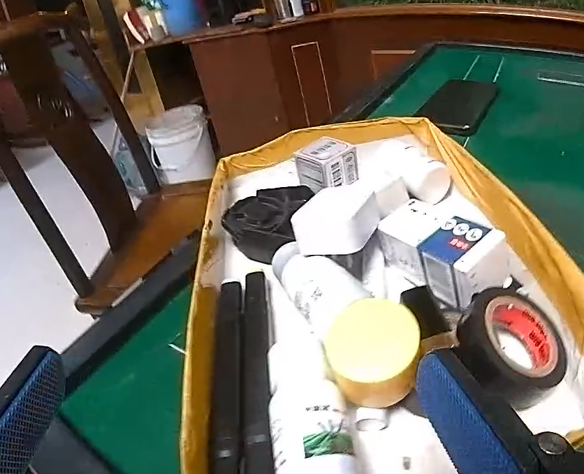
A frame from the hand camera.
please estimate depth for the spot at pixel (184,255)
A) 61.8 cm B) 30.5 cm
B)
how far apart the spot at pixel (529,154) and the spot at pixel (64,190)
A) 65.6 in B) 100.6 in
B)
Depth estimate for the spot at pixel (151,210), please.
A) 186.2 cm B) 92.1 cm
B)
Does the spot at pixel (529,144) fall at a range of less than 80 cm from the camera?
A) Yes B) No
A)
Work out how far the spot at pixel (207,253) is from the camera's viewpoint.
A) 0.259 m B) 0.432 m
A)
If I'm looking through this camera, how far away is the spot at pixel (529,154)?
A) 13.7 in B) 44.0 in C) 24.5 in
A)
